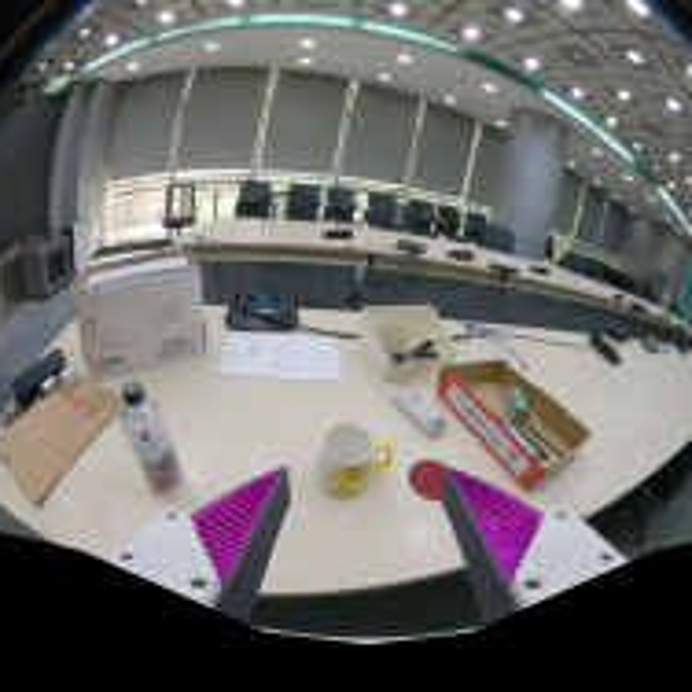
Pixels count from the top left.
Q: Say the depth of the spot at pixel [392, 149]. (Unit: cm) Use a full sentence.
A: The spot at pixel [392, 149] has a depth from the camera of 484 centimetres.
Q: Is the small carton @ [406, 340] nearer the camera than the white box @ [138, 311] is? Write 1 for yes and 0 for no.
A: 0
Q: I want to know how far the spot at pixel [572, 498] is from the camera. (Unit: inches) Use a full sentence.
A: The range from the camera to the spot at pixel [572, 498] is 18 inches.
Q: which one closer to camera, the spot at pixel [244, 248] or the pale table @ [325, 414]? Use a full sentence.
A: Of the spot at pixel [244, 248] and the pale table @ [325, 414], the one in front from the camera's view is the pale table @ [325, 414].
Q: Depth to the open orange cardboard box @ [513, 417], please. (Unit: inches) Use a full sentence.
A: Relative to the camera, the open orange cardboard box @ [513, 417] sits at a depth of 26 inches.
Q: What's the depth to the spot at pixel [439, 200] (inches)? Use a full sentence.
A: In this image, the depth of the spot at pixel [439, 200] is roughly 222 inches.
